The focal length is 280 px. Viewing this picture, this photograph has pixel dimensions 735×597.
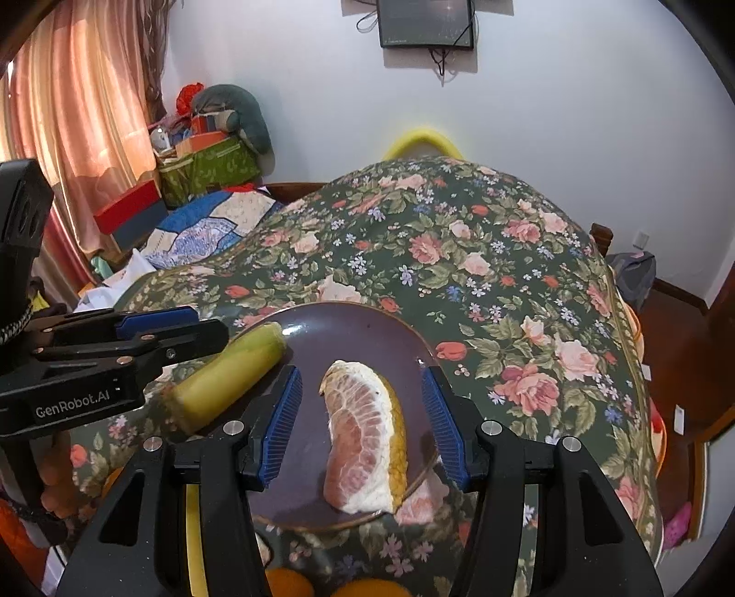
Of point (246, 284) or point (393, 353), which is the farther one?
point (246, 284)

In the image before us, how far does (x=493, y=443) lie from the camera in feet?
0.21

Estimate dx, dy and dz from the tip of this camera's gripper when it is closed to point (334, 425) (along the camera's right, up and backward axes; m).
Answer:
(-0.019, -0.047, -0.055)

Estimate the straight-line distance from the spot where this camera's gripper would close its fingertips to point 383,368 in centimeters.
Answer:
9.4

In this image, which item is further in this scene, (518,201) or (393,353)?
(518,201)

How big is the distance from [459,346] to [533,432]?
0.341 ft

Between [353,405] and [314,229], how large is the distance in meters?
0.33

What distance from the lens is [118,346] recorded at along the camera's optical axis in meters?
0.08

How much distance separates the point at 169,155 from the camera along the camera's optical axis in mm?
1200

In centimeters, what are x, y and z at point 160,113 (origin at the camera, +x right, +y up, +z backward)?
(-135.9, 130.4, -123.6)

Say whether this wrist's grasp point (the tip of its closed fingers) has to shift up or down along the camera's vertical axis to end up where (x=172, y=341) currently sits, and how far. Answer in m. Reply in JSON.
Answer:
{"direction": "up", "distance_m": 0.019}

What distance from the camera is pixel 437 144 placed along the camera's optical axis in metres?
1.12

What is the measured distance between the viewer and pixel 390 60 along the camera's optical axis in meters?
0.92

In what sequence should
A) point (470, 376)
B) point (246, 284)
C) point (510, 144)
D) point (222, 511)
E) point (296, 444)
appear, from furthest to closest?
point (510, 144) > point (246, 284) > point (470, 376) > point (296, 444) > point (222, 511)

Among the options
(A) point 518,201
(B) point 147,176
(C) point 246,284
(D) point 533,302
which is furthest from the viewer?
(B) point 147,176

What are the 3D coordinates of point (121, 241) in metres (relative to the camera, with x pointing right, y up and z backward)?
(-0.880, 0.232, -0.757)

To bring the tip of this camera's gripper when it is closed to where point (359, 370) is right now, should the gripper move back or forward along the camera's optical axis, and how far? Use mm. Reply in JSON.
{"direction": "forward", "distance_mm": 75}

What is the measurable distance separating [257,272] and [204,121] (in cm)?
145.9

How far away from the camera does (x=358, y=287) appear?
31.7 cm

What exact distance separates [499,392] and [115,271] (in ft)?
3.86

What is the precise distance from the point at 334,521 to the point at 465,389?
0.449 ft

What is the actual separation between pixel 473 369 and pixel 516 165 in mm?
1250

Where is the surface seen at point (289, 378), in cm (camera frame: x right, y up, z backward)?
(-2.7, -2.9, -10.6)

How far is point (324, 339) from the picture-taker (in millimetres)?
248

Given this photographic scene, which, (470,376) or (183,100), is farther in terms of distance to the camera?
(183,100)

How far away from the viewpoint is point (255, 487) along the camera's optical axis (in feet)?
0.20

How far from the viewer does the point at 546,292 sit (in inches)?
11.34
